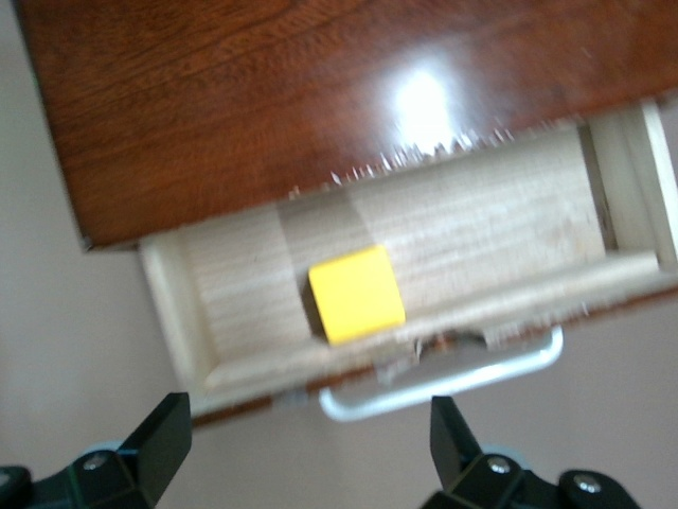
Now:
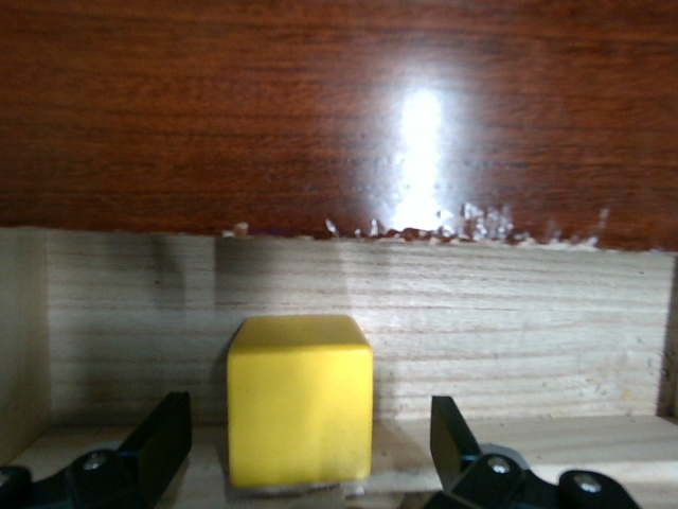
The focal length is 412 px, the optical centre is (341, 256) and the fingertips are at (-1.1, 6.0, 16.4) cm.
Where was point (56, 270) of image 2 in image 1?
[199, 268]
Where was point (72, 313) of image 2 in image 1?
[214, 290]
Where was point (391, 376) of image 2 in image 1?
[412, 277]
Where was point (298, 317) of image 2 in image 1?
[342, 255]
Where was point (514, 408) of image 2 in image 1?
[502, 277]
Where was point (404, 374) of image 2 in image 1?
[420, 273]
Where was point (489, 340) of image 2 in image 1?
[470, 236]
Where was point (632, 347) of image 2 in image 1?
[572, 212]
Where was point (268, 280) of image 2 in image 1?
[319, 239]
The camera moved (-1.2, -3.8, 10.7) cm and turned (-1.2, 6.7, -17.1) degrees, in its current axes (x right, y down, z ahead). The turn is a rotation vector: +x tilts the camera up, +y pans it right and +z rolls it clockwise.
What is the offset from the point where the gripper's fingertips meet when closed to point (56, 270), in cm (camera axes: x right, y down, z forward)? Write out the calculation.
In image 1: (199, 268)
Lens distortion: small
Without the rotation = (199, 268) rotated by (1.2, -6.7, 17.1) degrees = (147, 208)
Disparity in x = 147 − 56 = 91 px
Pixels from centre = 147 − 341 = -194 px
Depth = (focal length × move right − pixels from centre × move ahead) / disparity = (412 × (-1.2) − (-194) × 10.7) / 91 = (-494.4 − (-2075.8)) / 91 = 1581.4 / 91 = 17.4 cm
Right of the camera ≈ -12.2 cm
Down from the camera ≈ 0.6 cm
Offset = (right, down, depth) − fingertips = (-12.2, 0.6, 17.4) − (-1.1, 6.0, 16.4) = (-11.1, -5.4, 1.0) cm
Would the fingertips close on that exact spot? no
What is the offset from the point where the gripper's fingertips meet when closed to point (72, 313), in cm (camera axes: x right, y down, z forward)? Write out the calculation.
In image 1: (214, 290)
Lens distortion: small
Without the rotation = (214, 290) rotated by (1.2, -6.7, 17.1) degrees = (156, 235)
Disparity in x = 156 − 72 = 84 px
Pixels from centre = 156 − 341 = -185 px
Depth = (focal length × move right − pixels from centre × move ahead) / disparity = (412 × (-1.2) − (-185) × 10.7) / 84 = (-494.4 − (-1979.5)) / 84 = 1485.1 / 84 = 17.7 cm
Right of the camera ≈ -11.7 cm
Down from the camera ≈ 2.5 cm
Offset = (right, down, depth) − fingertips = (-11.7, 2.5, 17.7) − (-1.1, 6.0, 16.4) = (-10.6, -3.5, 1.3) cm
Would the fingertips close on that exact spot? no
